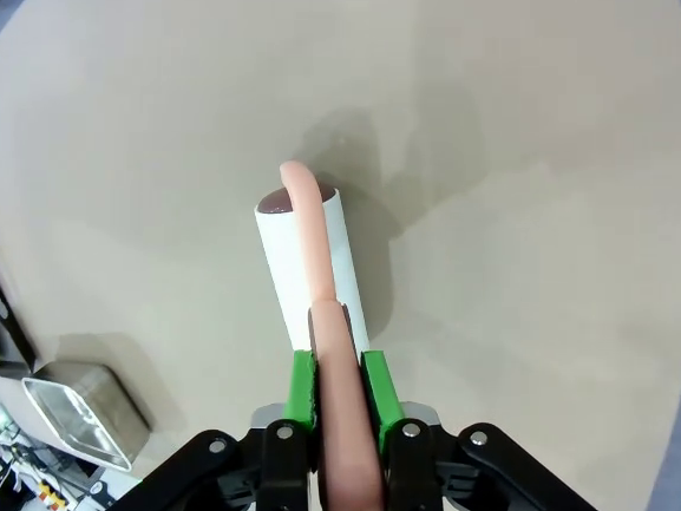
Is pixel (x=305, y=77) less than 9cm away from where the picture was taken?
No

What's the distance to the tabletop at (x=504, y=157) from the camera position? In centimetres, please.
Close to 19.7cm.

How far off is pixel (x=7, y=241) from whoever took this picture? In centimetres, please.
40.1cm.

In three-dimensional space, how far apart are pixel (x=7, y=241) and the tabletop at (x=504, y=157)? In centimetres, please.
~52.1cm

